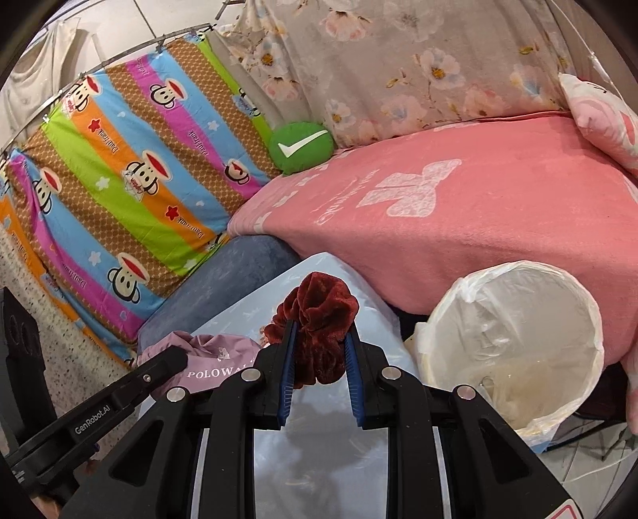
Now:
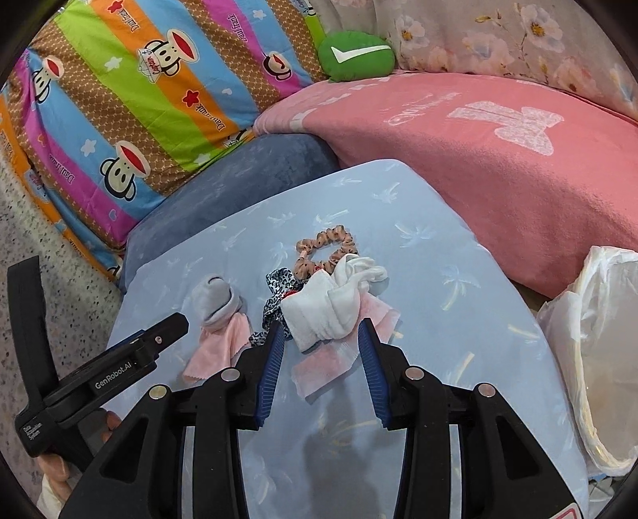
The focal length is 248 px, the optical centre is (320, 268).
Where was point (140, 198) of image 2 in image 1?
[144, 301]
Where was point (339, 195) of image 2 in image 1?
[286, 290]
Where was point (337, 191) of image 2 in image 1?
[285, 288]
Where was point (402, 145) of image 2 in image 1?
[329, 239]
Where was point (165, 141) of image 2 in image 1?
[157, 252]
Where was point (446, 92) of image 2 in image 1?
[367, 172]
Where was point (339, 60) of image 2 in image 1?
[287, 155]
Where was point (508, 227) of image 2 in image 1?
[414, 280]
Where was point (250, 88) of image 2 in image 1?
[218, 197]
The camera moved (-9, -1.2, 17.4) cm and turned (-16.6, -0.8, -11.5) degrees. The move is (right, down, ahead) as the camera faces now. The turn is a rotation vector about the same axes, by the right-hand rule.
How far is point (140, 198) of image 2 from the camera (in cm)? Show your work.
In image 1: (144, 301)
Lens distortion: too large to triangulate
Estimated depth ≈ 71.5 cm
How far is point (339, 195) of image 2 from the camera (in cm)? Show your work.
In image 1: (286, 290)
Lens distortion: small
Corrected for the turn = (286, 290) rotated by (16.6, 0.8, 11.5) degrees = (292, 211)
Shift in x = 292 − 339 = -47 px
Pixels from centre = 292 − 320 = -28 px
Depth = (focal length × move right − pixels from centre × move ahead) / shift = (248 × (-9) − (-28) × 17.4) / (-47) = (-2232 − (-487.2)) / (-47) = -1744.8 / (-47) = 37.1 cm
